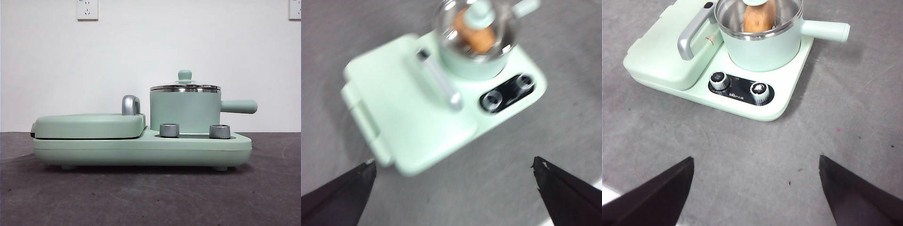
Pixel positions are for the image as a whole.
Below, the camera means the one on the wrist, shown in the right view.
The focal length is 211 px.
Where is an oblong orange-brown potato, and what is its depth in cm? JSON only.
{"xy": [758, 19], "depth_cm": 38.0}
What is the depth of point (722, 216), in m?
0.346
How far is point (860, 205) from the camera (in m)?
0.082
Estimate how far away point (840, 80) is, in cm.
44.7
